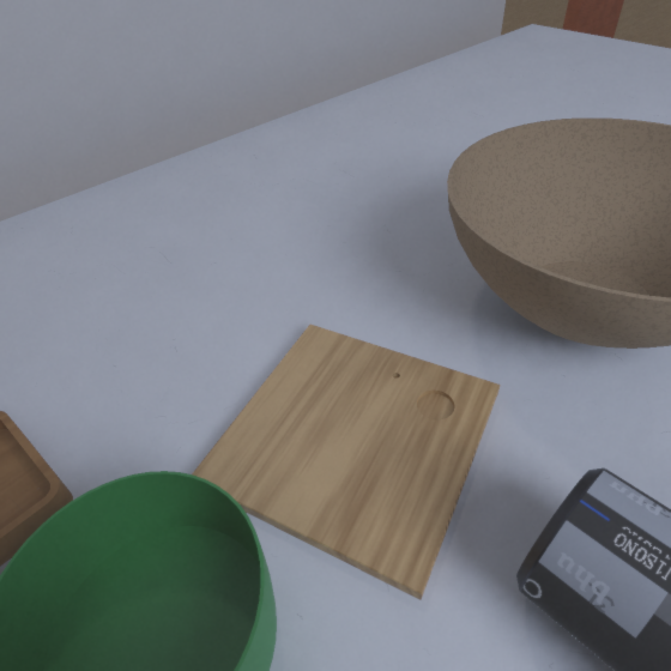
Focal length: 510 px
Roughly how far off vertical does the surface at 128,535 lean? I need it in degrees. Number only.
6

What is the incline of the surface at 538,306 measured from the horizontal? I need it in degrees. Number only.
64

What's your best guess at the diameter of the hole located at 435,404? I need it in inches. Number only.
0.9

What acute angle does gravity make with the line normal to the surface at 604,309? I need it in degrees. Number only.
77

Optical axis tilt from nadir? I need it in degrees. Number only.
46

